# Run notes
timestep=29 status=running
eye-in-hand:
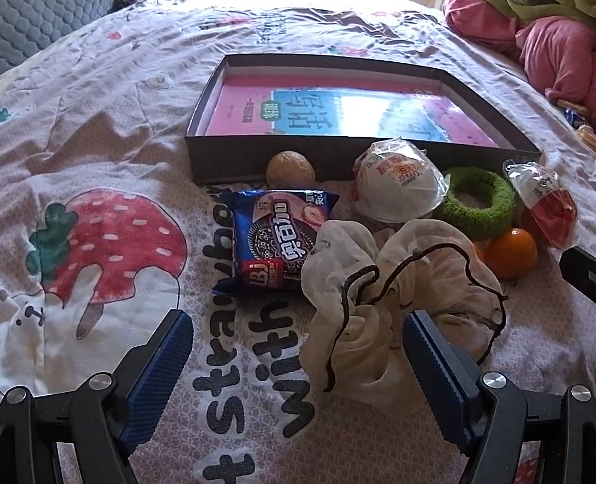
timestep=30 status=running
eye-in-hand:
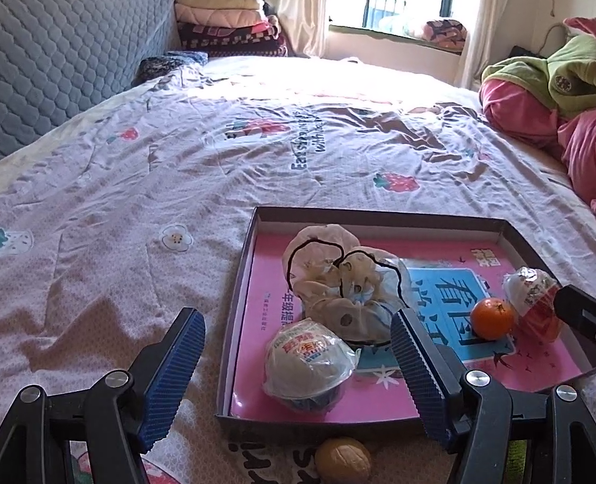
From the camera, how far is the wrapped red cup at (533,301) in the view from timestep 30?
21.3 cm from the camera.
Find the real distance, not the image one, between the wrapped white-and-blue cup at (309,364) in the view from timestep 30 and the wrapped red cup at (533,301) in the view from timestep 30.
They're about 19.7 cm apart.
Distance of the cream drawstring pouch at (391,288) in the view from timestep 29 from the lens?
Its depth is about 12.2 cm.
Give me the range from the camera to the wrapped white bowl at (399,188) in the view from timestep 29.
It's roughly 15.9 cm from the lens.
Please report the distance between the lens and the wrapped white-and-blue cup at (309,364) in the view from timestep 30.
Depth: 15.3 cm.
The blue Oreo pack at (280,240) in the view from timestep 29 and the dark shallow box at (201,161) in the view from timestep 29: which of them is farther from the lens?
Looks like the dark shallow box.
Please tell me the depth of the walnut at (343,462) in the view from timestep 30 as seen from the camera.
Maybe 14.0 cm.
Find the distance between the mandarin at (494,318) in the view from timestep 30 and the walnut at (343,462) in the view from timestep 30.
Straight line: 16.4 cm.
